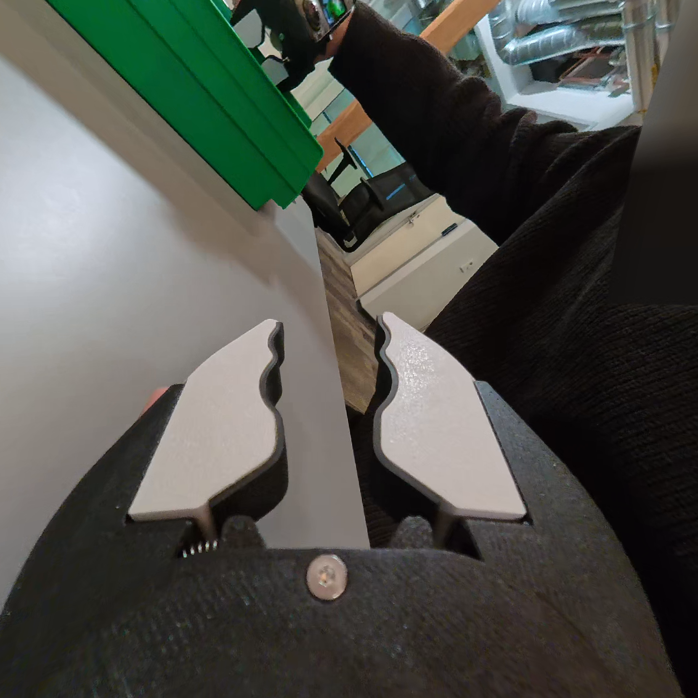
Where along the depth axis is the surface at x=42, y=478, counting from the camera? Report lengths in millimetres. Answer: 98 mm
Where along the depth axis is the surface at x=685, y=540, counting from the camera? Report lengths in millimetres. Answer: 190 mm
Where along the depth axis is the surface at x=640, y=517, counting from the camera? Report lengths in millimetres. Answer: 208 mm
